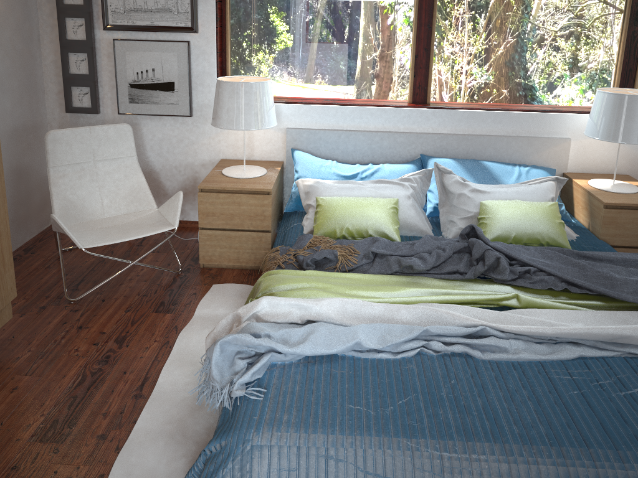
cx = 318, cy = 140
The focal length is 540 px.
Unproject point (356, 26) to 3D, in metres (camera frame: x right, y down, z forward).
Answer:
(0.25, -0.76, 3.63)

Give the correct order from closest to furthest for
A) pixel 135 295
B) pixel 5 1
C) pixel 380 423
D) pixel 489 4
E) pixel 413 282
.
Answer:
pixel 380 423 → pixel 413 282 → pixel 135 295 → pixel 5 1 → pixel 489 4

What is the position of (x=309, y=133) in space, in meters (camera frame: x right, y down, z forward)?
(-0.06, -0.05, 3.62)

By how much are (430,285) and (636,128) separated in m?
1.64

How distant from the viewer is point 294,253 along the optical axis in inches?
105

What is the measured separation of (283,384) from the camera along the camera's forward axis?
5.86 ft

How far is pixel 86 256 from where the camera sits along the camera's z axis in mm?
3349

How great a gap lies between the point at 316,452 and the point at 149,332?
1.31 m

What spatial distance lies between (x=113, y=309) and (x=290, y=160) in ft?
4.73

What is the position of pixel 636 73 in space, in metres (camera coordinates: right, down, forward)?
(2.10, -0.45, 3.60)

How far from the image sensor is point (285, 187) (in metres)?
3.72

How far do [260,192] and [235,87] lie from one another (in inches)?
24.4

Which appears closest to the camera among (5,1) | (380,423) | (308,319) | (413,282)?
(380,423)

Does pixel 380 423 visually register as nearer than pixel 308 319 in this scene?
Yes

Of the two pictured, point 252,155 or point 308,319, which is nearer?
point 308,319

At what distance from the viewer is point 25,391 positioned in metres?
2.16

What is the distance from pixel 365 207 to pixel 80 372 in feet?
5.06

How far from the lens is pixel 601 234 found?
10.0 ft

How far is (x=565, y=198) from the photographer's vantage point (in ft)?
11.7

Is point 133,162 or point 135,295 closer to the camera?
point 135,295

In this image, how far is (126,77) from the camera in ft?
11.8

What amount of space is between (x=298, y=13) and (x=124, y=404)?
2.49m

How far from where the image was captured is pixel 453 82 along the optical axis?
3681 millimetres
